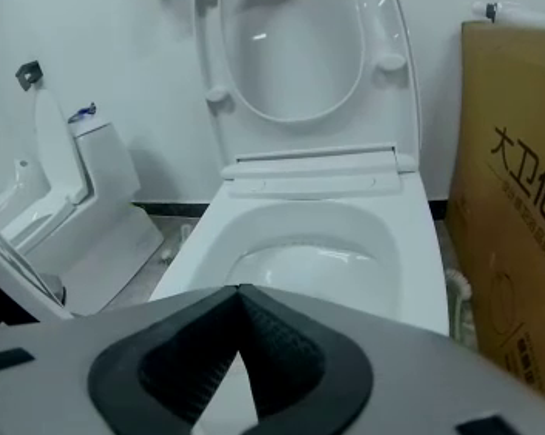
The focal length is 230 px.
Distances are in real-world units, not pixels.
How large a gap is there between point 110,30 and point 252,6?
2.461ft

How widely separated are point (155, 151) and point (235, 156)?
705 millimetres

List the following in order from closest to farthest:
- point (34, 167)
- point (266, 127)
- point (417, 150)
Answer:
point (417, 150) < point (266, 127) < point (34, 167)

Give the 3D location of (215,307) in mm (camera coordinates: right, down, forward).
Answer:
(-22, 37, 91)

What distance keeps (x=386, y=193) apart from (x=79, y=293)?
3.421ft

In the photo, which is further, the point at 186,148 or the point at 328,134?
the point at 186,148

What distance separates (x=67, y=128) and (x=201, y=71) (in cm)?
60.4

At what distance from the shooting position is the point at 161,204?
1211mm

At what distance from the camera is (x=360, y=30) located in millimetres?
273

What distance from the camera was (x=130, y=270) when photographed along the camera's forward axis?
36.43 inches

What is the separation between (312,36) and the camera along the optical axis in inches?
13.46

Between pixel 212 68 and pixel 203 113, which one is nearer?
pixel 212 68

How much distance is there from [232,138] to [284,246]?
9.63 inches

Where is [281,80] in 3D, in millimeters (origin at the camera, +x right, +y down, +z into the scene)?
(23, -256, 394)

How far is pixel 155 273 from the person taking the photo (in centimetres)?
94.9

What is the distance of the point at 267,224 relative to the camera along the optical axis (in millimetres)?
438

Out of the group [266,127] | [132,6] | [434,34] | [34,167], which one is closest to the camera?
[266,127]

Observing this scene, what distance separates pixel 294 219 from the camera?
0.431 metres

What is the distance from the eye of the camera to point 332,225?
0.413 metres

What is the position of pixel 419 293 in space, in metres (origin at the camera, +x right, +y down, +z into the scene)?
(0.154, 0.084, 0.232)

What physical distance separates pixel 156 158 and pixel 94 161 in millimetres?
344

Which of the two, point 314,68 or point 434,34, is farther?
point 434,34

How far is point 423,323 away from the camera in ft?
0.681
